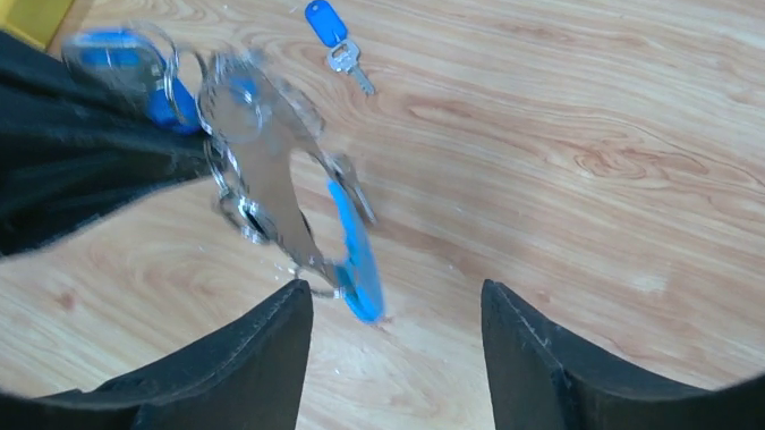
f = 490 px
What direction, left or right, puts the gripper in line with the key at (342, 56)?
Left.
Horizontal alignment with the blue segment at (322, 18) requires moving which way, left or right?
Left.
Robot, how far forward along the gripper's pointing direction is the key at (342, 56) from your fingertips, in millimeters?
269 mm.
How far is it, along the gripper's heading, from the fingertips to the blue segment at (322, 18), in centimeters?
30 cm.
